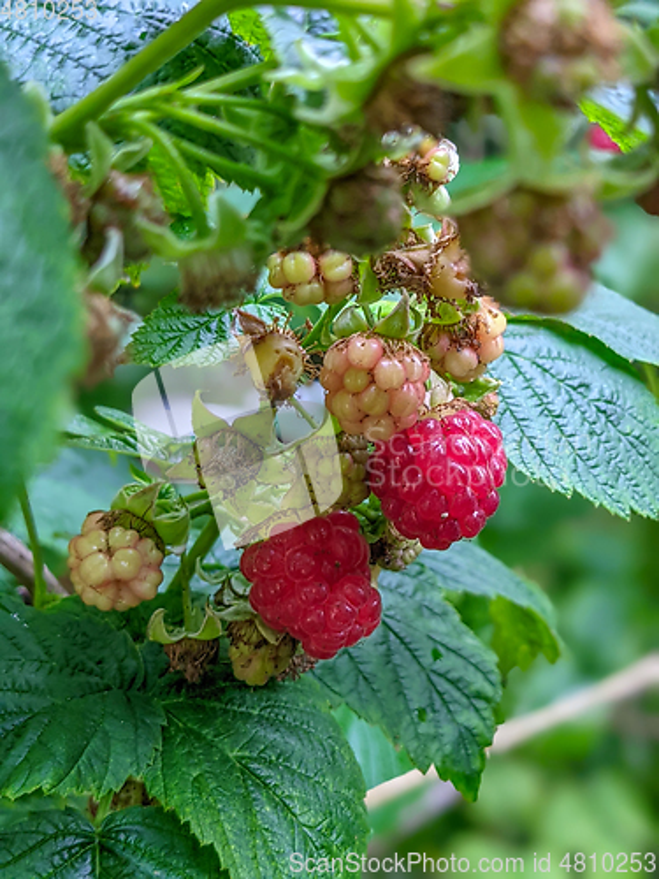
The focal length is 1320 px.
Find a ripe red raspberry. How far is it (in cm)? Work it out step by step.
Position in the image: (315, 584)
Edge pixels: (280, 535), (357, 640)
Apparent size = √((357 − 280)² + (640 − 535)²) = 130 px
True size ≈ 2.0 cm
Distance = focal length × true size ÷ apparent size = 1320 × 2.0 ÷ 130 = 20.3 cm
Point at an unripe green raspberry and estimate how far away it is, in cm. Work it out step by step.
Position in the image: (113, 563)
Edge pixels: (81, 530), (148, 600)
Apparent size = √((148 − 81)² + (600 − 530)²) = 97 px
True size ≈ 1.5 cm
Distance = focal length × true size ÷ apparent size = 1320 × 1.5 ÷ 97 = 20.4 cm
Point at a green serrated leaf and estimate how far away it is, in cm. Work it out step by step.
Position in the image: (422, 681)
Edge pixels: (380, 575), (475, 797)
Apparent size = √((475 − 380)² + (797 − 575)²) = 241 px
True size ≈ 4.6 cm
Distance = focal length × true size ÷ apparent size = 1320 × 4.6 ÷ 241 = 25.2 cm
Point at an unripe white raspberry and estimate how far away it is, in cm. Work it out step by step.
Position in the image: (375, 385)
Edge pixels: (324, 363), (420, 405)
Apparent size = √((420 − 324)² + (405 − 363)²) = 105 px
True size ≈ 1.4 cm
Distance = focal length × true size ÷ apparent size = 1320 × 1.4 ÷ 105 = 17.6 cm
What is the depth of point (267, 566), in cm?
20.2
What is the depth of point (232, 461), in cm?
19.4
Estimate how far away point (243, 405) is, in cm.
19.4
